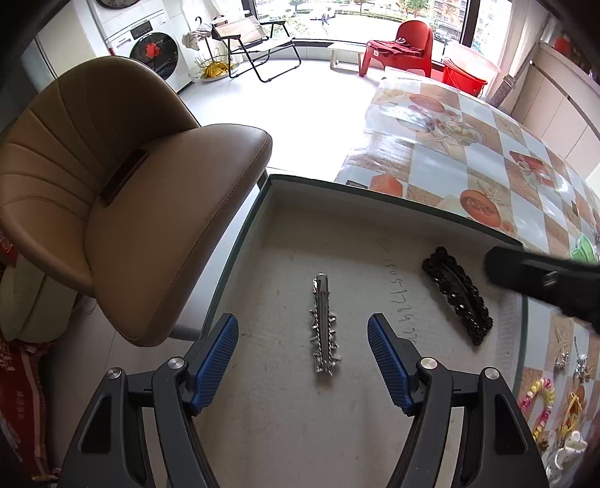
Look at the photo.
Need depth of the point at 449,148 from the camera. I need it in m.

The range from the camera to the point at 449,148 is 0.21 metres.

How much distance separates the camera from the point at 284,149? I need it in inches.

The point at 284,149 appears at a camera distance of 40 inches.

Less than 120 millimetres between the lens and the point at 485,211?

Nope.

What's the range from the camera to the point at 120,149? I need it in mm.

The point at 120,149 sits 436 millimetres from the camera.

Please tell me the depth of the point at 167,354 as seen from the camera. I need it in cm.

The point at 167,354 sits 68 centimetres from the camera.

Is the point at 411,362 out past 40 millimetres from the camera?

Yep.

